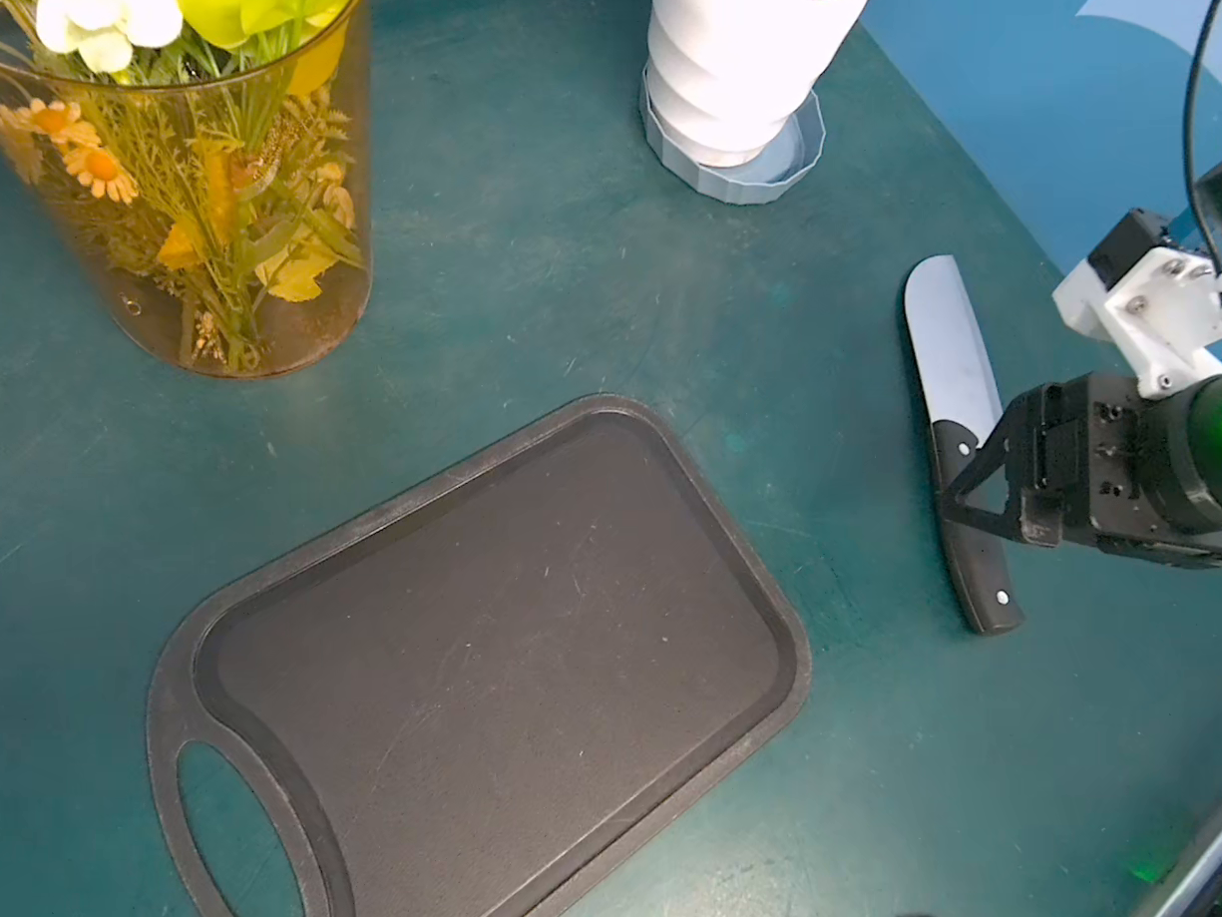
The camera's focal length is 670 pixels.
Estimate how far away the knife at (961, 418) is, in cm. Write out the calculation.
True size ~ 25.2 cm
Opposite edges: (937, 255), (994, 633)
Size in the image = sqrt((994 - 937)**2 + (633 - 255)**2) = 382 px
Depth = focal length * true size / size in the image = 670 * 25.2 / 382 = 44.2 cm
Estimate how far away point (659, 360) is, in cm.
40.5
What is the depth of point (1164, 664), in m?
0.42
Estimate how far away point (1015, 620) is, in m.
0.39
